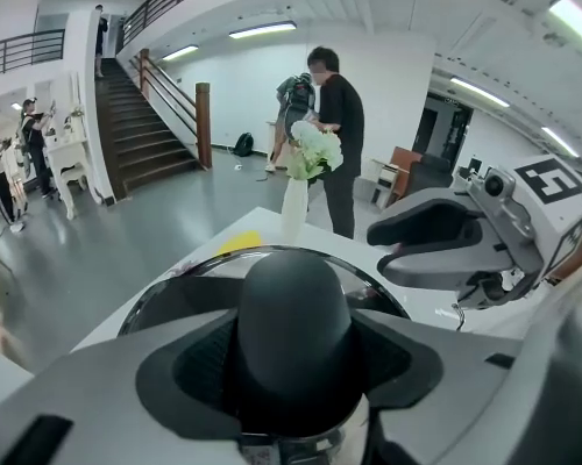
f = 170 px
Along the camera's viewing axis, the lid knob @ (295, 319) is 0.3 feet out.
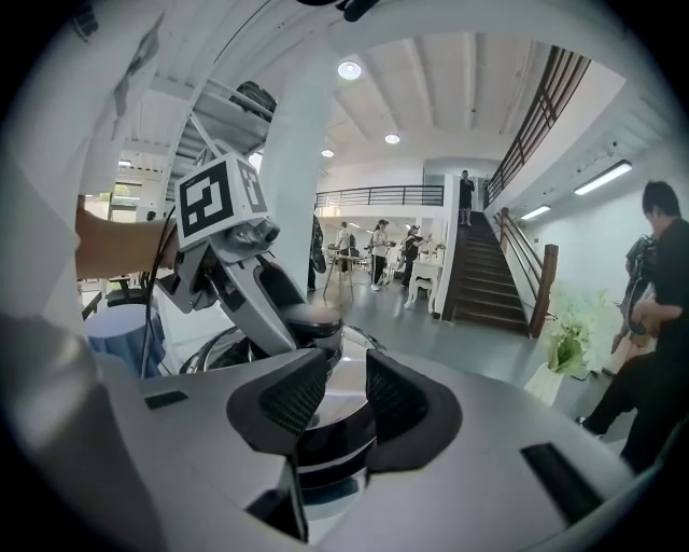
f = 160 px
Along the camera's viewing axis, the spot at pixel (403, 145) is 18.3 feet out.
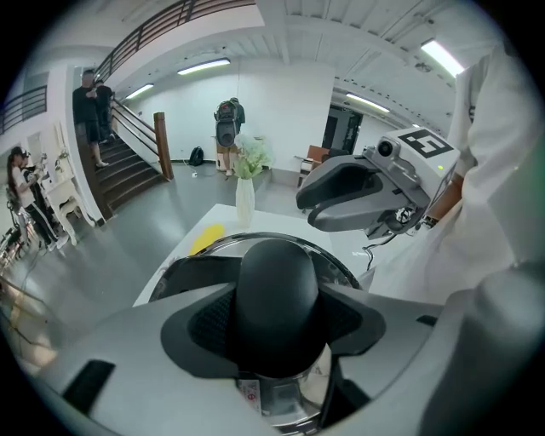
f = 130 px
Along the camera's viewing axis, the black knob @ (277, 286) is 0.3 feet out.
